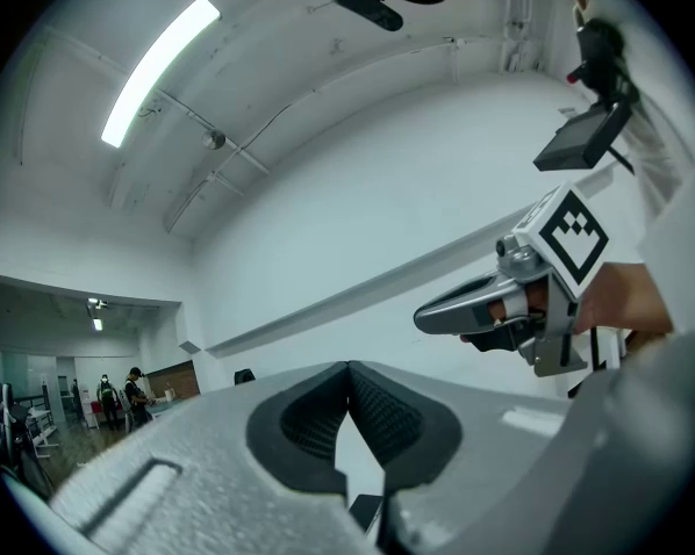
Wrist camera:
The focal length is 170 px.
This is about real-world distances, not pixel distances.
The segment joining the spot at (316,192) and the spot at (451,190) has a length of 3.4ft.
From the lens, the spot at (451,190) is about 3.3ft away.
Taking depth into account, the spot at (229,309) and the spot at (199,294) are 2.6ft apart.
Of the spot at (477,242) and the spot at (255,359), the camera is farther from the spot at (255,359).
From the viewpoint of this photo, the spot at (380,297) is 4.0ft away.
